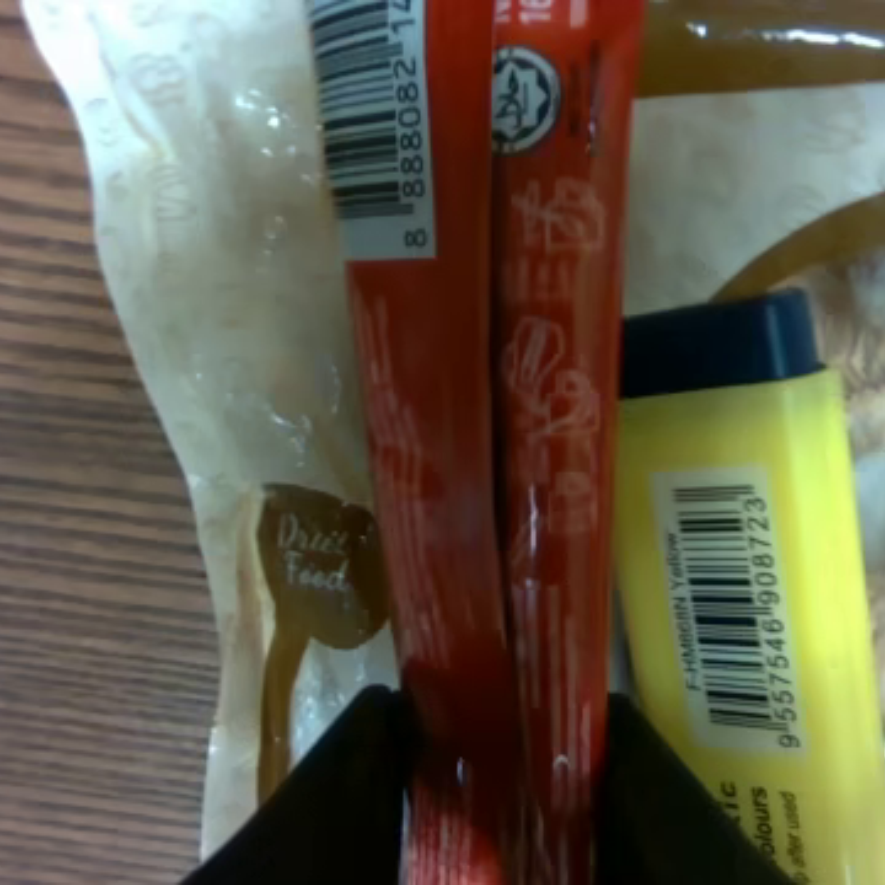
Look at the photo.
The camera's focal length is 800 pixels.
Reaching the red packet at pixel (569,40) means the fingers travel 0.006 m right, 0.074 m up and 0.009 m forward.
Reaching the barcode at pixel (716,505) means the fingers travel 0.023 m right, 0.029 m up and 0.003 m forward.
